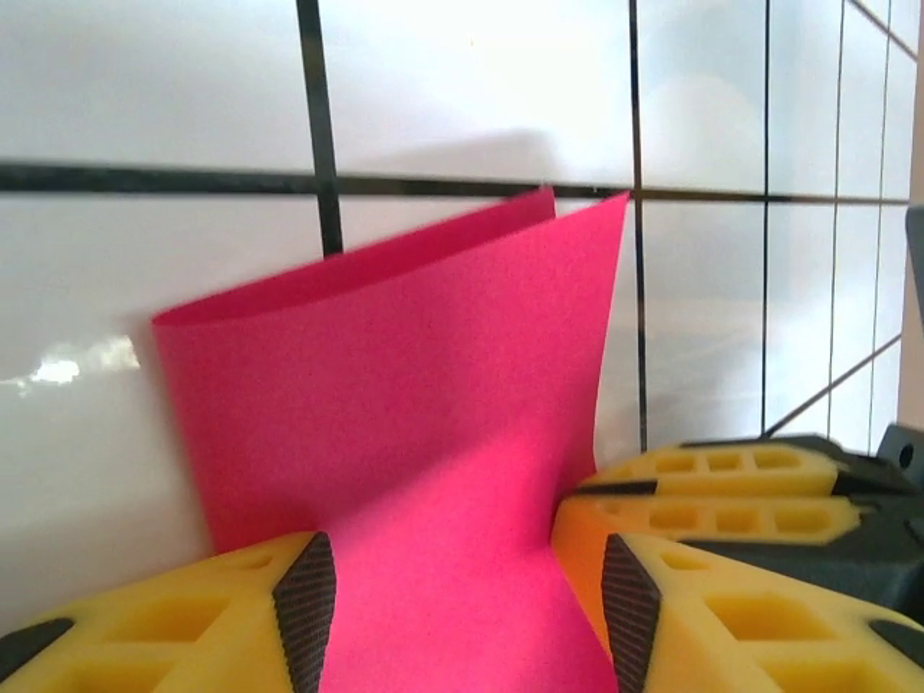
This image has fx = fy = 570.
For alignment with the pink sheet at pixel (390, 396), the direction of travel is left.
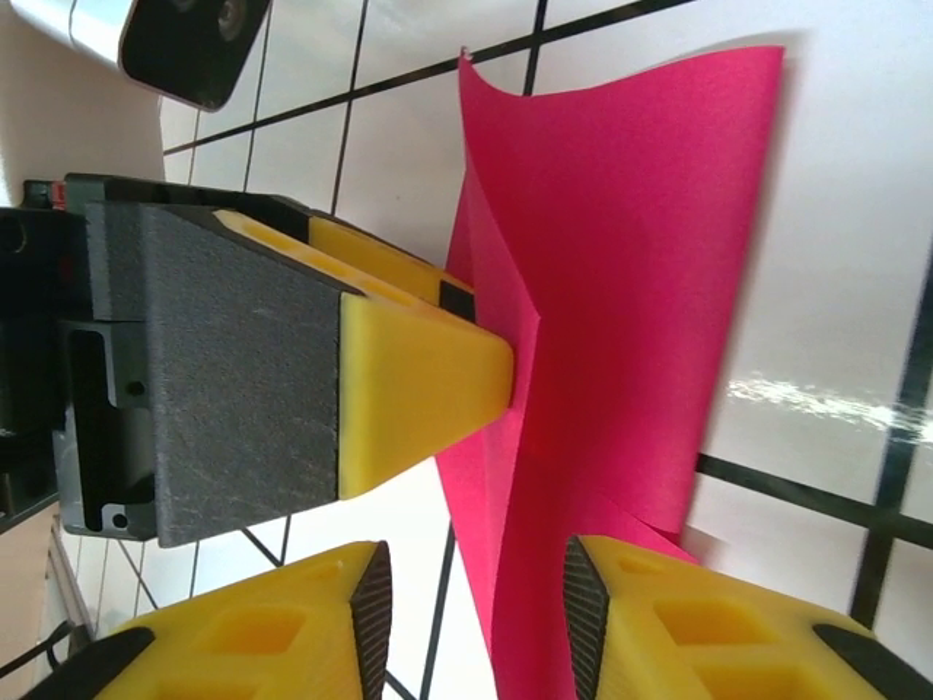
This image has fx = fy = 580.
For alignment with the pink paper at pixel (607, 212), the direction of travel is right.
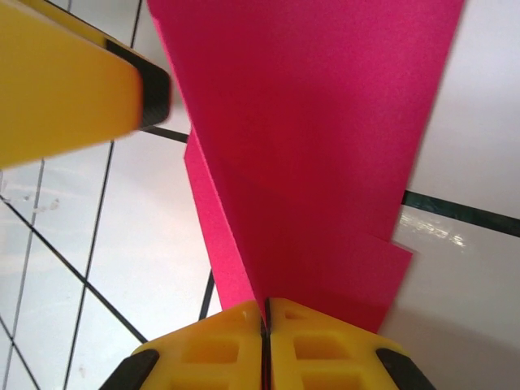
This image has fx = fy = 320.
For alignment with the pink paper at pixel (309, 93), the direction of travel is right.
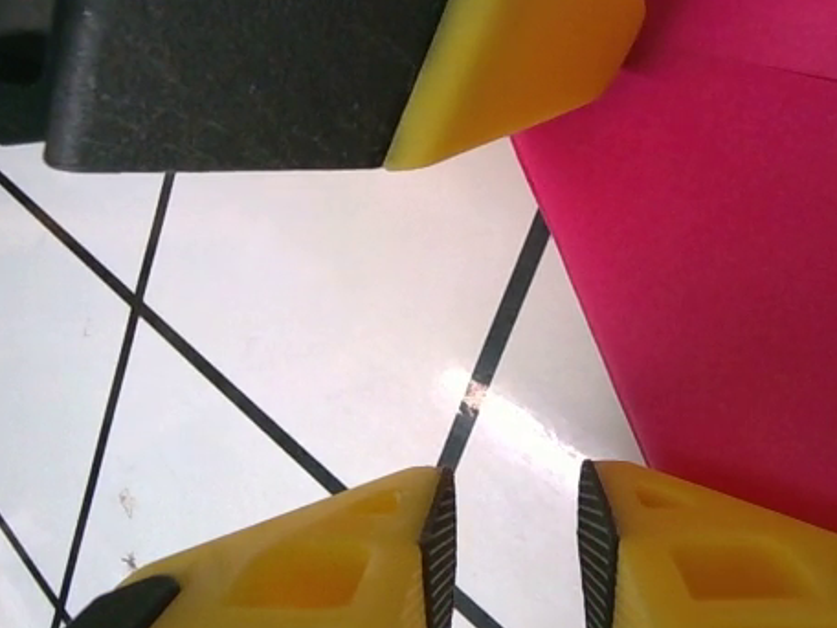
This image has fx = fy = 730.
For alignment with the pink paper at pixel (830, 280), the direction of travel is right.
